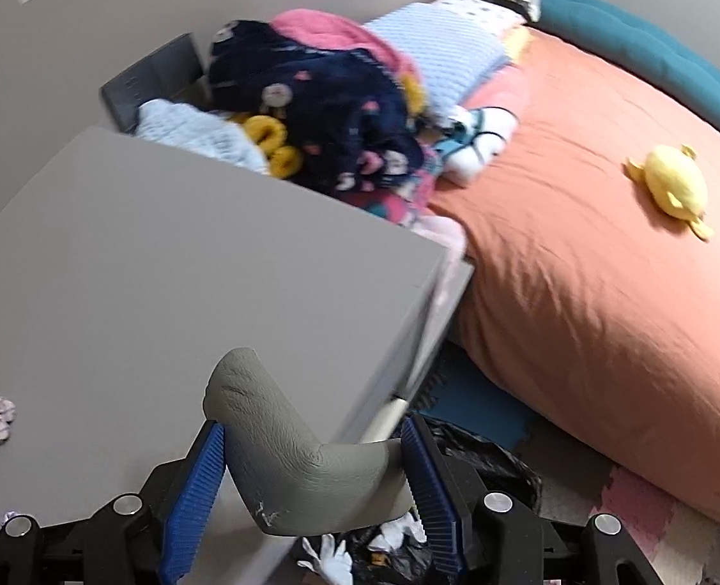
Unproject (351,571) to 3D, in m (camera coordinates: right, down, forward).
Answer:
(-0.002, 0.536, 0.623)

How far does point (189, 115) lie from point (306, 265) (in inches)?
15.22

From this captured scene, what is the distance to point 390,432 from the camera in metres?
0.516

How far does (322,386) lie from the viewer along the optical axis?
22.4 cm

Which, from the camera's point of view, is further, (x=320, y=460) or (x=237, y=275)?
(x=237, y=275)

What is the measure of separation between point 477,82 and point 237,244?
69.7 cm

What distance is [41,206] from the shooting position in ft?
1.085

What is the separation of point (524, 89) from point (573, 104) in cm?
21.9

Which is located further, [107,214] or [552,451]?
[552,451]

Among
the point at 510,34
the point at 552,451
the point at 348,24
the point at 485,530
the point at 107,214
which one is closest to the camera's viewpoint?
the point at 485,530

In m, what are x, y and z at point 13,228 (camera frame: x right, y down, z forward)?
(-0.392, -0.088, 0.318)

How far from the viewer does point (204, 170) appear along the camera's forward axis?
33.2 cm

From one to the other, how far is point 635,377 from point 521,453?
0.395m

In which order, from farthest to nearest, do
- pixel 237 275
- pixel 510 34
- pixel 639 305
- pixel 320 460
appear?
pixel 510 34 → pixel 639 305 → pixel 237 275 → pixel 320 460

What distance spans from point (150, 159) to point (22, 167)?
21.1cm

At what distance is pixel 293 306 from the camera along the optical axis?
25.3 cm

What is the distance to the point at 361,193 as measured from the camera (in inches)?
20.84

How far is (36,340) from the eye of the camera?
9.47 inches

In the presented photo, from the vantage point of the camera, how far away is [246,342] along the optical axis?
0.239m

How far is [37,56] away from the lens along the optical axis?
0.289 metres

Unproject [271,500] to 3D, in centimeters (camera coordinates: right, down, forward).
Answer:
(-2.4, 5.8, 9.7)

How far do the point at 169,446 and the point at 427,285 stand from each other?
7.62 inches

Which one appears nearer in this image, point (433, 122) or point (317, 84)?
point (317, 84)
